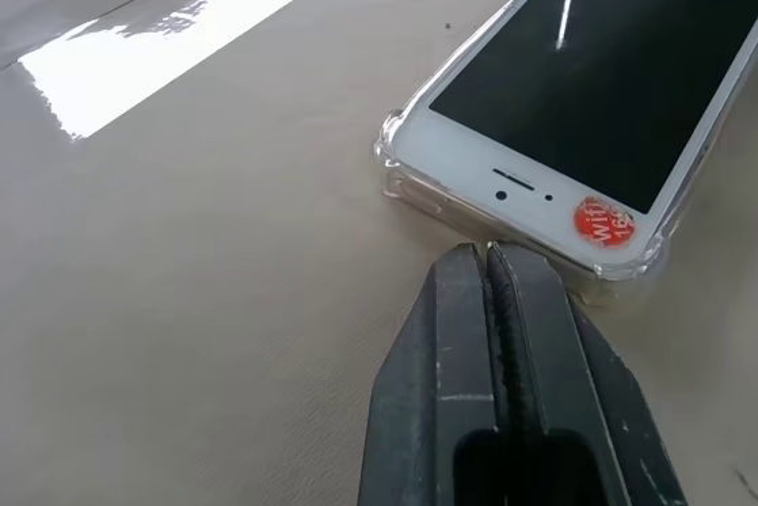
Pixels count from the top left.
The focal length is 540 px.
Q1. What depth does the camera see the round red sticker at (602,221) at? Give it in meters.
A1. Looks like 0.106m.

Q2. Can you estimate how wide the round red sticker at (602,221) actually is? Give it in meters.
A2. Probably around 0.012m.

